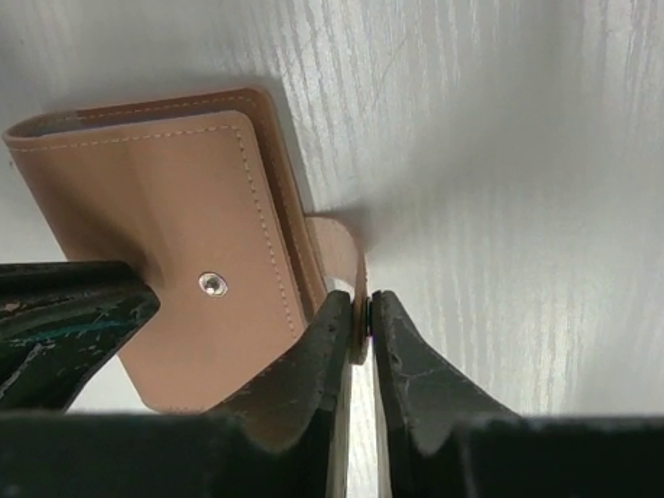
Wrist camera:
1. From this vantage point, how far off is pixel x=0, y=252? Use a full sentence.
The z-distance from the camera to pixel x=0, y=252 is 0.226 metres.
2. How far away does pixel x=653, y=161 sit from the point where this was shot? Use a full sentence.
The estimated depth of pixel x=653, y=161 from the camera is 0.151 metres.
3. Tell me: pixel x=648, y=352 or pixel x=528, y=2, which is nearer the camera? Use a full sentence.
Between pixel x=648, y=352 and pixel x=528, y=2, the one more in the foreground is pixel x=528, y=2.
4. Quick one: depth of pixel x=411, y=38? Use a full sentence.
The photo places pixel x=411, y=38 at a depth of 0.148 metres.
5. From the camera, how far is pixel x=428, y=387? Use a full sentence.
Pixel x=428, y=387 lies at roughly 0.087 metres from the camera.
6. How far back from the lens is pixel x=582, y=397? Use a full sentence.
The camera depth at pixel x=582, y=397 is 0.203 metres.
